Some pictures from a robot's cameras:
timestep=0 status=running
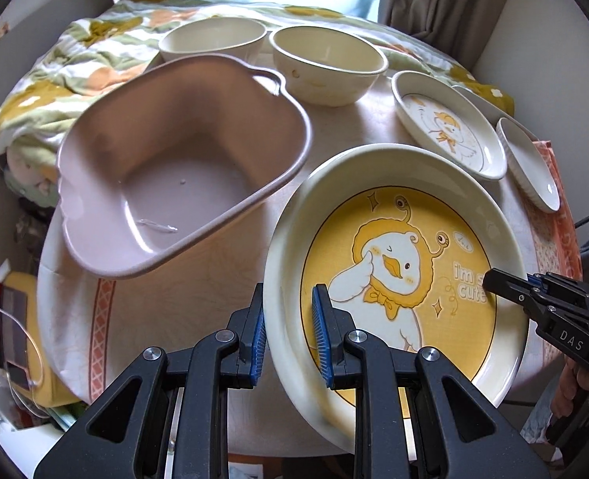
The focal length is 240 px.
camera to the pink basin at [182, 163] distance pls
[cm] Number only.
17.0
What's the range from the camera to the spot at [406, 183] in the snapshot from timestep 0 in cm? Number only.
16.4
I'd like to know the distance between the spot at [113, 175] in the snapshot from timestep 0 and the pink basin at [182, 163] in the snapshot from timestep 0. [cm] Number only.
6.1
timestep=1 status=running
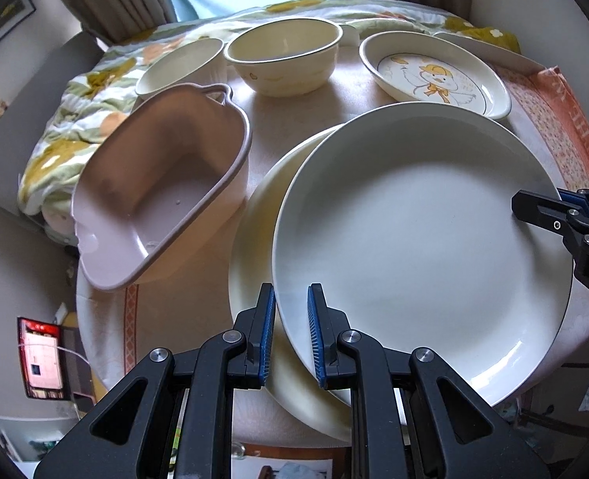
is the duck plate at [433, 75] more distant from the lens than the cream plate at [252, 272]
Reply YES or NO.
YES.
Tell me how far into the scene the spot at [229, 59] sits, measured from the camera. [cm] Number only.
16.3
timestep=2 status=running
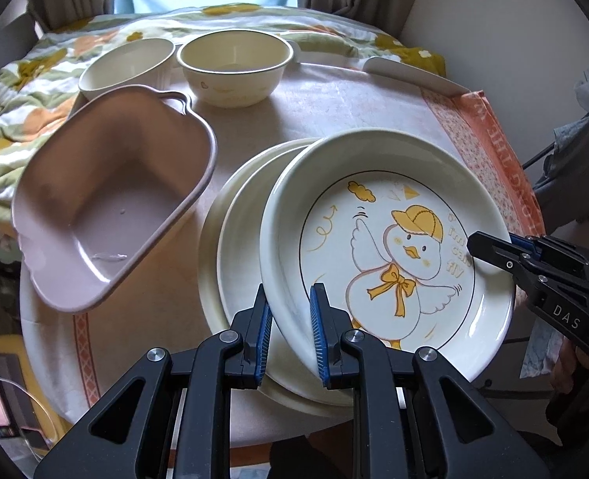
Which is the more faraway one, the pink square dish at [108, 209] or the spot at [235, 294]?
pink square dish at [108, 209]
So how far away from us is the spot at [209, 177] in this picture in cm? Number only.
11.5
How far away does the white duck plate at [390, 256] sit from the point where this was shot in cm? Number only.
14.1
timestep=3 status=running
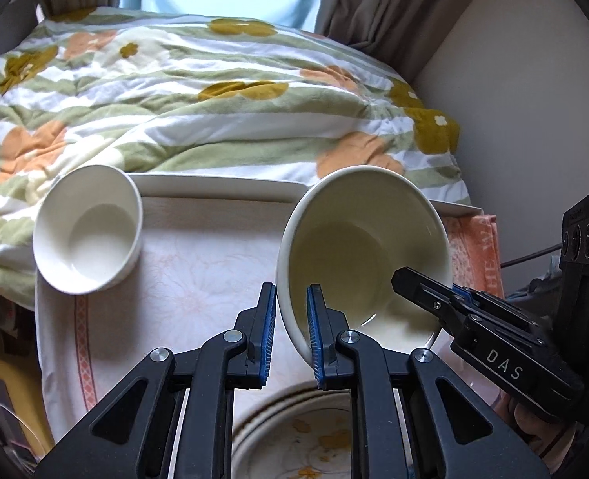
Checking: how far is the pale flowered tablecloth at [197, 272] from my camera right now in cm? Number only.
20.8
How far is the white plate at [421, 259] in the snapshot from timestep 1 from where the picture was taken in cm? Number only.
12.7
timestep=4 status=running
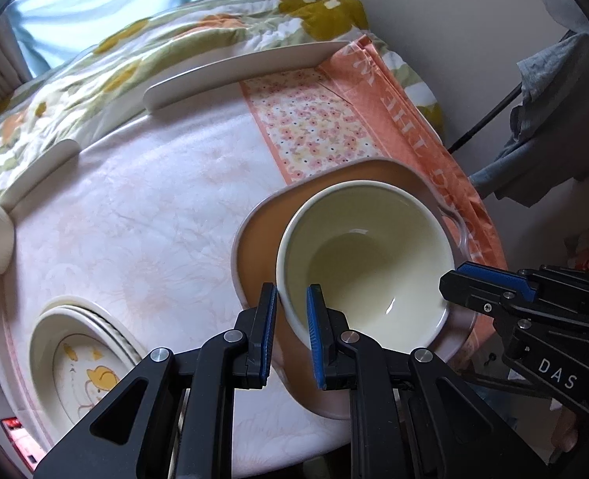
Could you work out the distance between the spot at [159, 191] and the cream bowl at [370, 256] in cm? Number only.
19.0
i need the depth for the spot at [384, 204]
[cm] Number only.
13.8
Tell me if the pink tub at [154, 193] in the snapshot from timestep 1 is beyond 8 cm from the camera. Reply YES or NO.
YES.
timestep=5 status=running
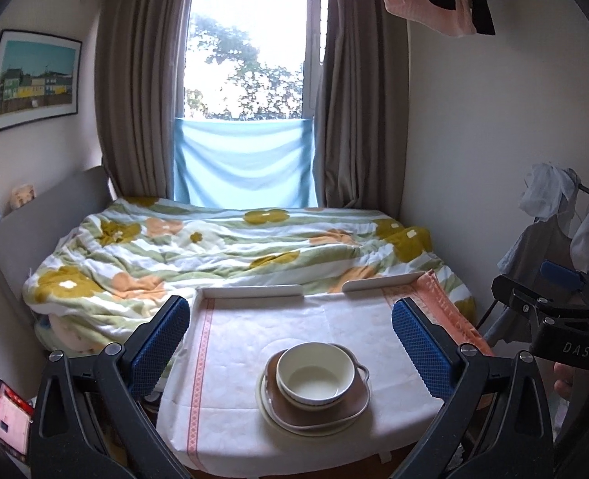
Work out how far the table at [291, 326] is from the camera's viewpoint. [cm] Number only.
52.1
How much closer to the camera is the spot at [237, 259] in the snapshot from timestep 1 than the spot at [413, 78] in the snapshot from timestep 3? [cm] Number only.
89.8
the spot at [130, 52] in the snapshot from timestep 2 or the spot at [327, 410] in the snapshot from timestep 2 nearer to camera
spot at [327, 410] in the snapshot from timestep 2
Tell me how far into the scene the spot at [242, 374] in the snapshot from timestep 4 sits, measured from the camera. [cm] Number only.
6.6
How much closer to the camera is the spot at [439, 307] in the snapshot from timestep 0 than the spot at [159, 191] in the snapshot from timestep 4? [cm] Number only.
6.0
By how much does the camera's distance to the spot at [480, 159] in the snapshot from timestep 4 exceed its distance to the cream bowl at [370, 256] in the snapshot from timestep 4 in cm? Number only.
41.2
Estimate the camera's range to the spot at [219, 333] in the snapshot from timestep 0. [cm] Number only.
8.1
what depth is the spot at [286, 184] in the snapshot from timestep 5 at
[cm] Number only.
174.5
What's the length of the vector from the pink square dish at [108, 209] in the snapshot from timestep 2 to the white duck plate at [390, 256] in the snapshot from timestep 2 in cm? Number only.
21.6
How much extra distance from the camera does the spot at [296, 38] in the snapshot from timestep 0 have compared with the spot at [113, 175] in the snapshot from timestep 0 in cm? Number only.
4.1
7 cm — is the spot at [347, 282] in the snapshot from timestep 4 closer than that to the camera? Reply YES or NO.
NO.
